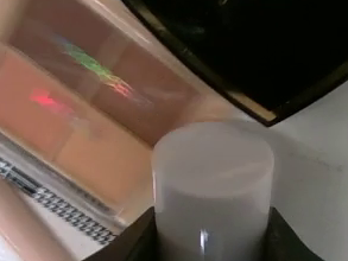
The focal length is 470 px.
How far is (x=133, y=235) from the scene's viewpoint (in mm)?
118

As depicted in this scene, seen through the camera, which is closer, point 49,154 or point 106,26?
point 106,26

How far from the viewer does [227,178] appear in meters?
0.113

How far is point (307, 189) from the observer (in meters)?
0.140

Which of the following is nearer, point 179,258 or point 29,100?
point 179,258

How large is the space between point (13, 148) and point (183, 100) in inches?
2.42

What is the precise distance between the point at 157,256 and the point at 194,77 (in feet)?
0.165

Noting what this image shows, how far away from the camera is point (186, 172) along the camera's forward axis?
11.6 cm

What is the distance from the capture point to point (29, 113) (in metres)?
0.147

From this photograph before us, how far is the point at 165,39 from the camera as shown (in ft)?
0.366

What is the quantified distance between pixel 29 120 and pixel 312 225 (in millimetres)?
95

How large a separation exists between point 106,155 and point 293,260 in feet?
0.231

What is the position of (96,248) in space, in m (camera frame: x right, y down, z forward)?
(-0.029, 0.045, 0.177)

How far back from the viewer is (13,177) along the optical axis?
0.531 ft

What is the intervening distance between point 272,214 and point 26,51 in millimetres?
84

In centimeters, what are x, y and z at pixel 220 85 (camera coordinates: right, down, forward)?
(1.1, -1.1, 11.3)

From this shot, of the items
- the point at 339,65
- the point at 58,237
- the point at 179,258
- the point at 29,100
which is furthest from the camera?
the point at 58,237

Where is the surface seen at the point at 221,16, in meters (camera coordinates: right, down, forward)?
(0.011, -0.025, 0.105)

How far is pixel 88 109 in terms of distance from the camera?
13.9cm

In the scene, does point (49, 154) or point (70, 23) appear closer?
point (70, 23)

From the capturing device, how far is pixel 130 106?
0.135 m

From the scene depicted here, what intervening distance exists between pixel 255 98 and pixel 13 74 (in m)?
0.073

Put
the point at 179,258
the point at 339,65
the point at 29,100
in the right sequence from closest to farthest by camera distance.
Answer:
the point at 339,65, the point at 179,258, the point at 29,100
